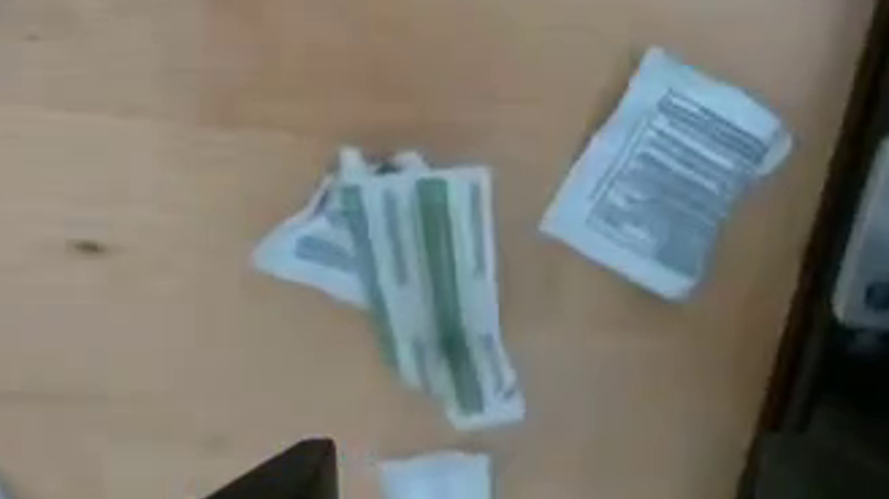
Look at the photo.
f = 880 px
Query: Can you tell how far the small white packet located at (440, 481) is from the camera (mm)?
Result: 267 millimetres
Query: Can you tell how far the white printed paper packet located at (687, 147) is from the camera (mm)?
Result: 227 millimetres
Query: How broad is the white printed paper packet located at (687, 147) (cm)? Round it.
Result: 4 centimetres
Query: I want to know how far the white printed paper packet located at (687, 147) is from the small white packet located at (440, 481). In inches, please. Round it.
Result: 5 inches
